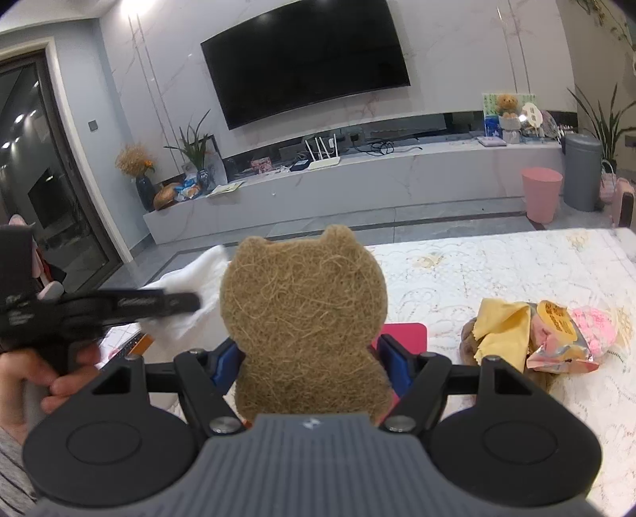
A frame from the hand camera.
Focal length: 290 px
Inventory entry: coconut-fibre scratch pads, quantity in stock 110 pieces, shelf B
Prompt: Say the depth of the spot at (x=288, y=68). In cm, please. Tell me briefly.
Response: 147.5cm, roughly.

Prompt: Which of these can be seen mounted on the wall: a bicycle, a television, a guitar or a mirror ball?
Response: Television

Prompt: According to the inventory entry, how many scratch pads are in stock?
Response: 110 pieces

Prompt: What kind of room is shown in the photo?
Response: A living room

Prompt: Give me the range from the camera to the spot at (x=388, y=192). In cm, please. Tell me briefly.
Response: 162.8cm from the camera.

Prompt: The snack packet at (x=557, y=326) vs the spot at (x=549, y=238), which is nearer the lens? Tell me briefly.
Response: The snack packet at (x=557, y=326), it seems.

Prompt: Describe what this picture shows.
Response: A gripper is positioned around a brown, fibrous, cat-shaped object on a white patterned table, with a wall-mounted television in the background.

